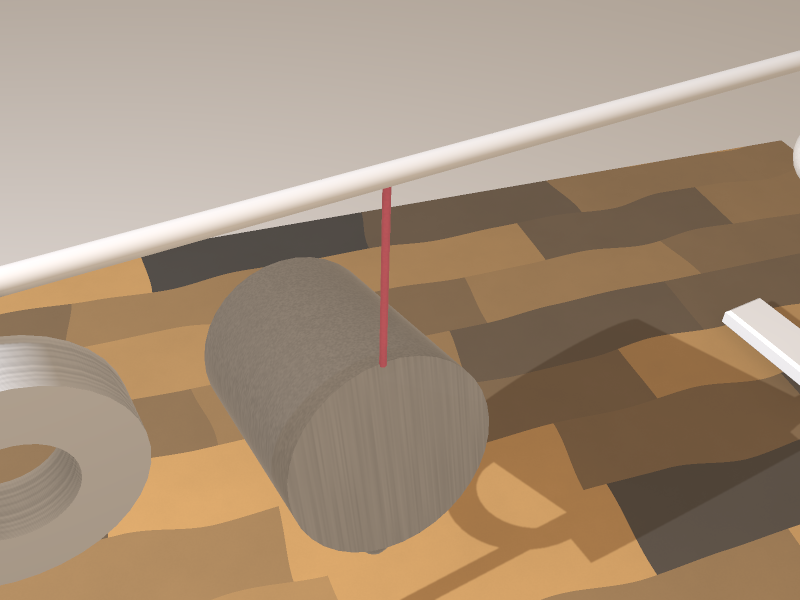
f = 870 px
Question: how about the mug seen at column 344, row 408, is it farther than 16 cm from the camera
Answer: Yes

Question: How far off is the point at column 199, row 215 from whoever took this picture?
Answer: 21.1 cm

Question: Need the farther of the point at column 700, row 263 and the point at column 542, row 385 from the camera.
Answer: The point at column 700, row 263

